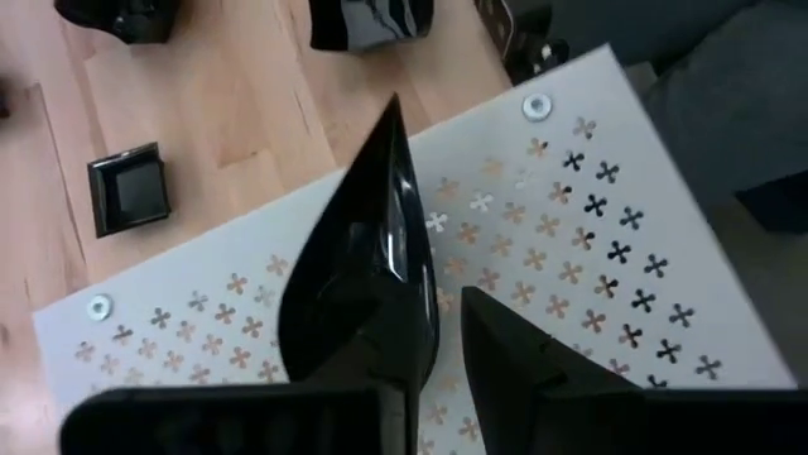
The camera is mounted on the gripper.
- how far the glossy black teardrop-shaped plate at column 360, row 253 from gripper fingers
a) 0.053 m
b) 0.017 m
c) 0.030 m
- c) 0.030 m
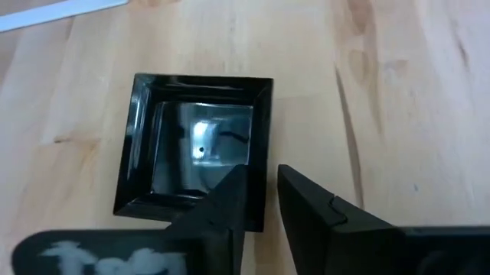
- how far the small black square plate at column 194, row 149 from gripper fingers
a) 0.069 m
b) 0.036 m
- b) 0.036 m
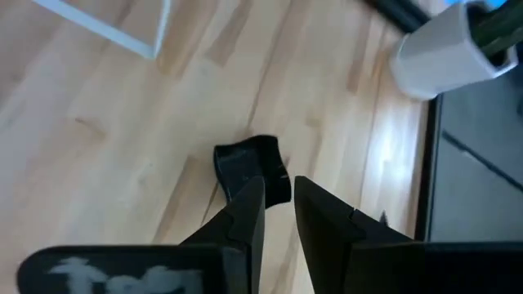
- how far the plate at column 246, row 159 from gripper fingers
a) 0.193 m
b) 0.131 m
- a) 0.193 m
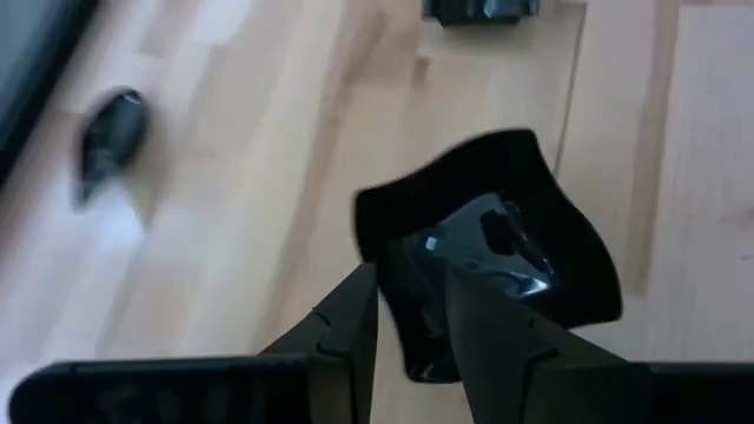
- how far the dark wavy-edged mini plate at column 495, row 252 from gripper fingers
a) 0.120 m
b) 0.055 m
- b) 0.055 m
